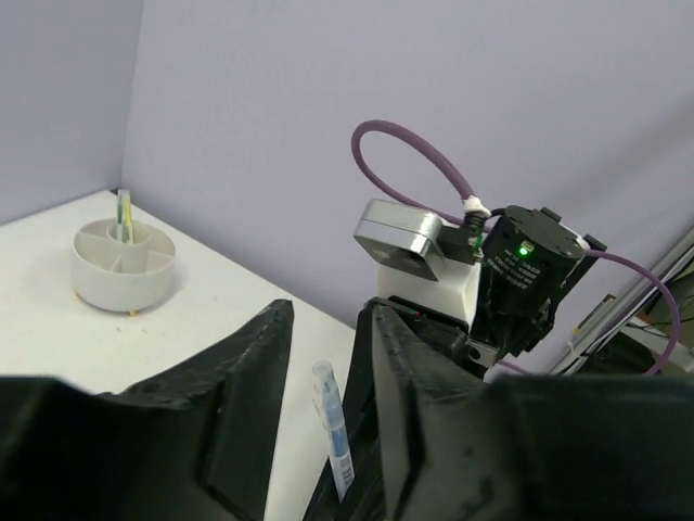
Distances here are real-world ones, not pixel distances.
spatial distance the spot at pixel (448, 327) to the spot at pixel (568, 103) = 22 inches
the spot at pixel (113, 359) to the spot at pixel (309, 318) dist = 14 inches
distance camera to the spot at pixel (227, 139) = 33 inches
